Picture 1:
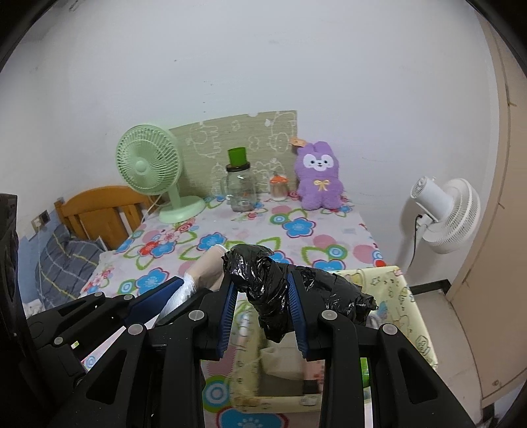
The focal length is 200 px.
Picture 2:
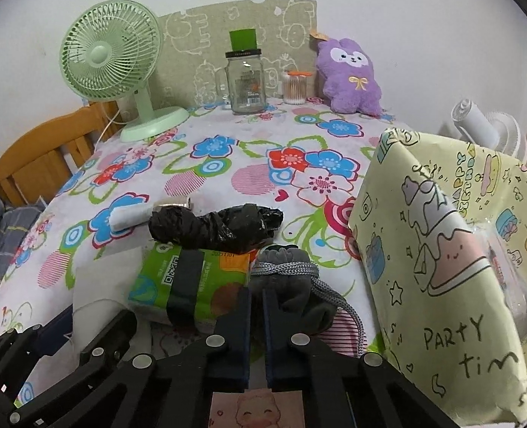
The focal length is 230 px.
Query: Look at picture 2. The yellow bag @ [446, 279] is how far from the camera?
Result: Around 66 mm
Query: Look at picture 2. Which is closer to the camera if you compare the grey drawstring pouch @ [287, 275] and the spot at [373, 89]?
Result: The grey drawstring pouch @ [287, 275]
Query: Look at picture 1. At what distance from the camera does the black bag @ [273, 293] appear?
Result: Around 107 mm
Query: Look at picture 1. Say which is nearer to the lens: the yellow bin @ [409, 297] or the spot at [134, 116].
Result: The yellow bin @ [409, 297]
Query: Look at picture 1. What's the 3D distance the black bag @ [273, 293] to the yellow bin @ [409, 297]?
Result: Around 184 mm
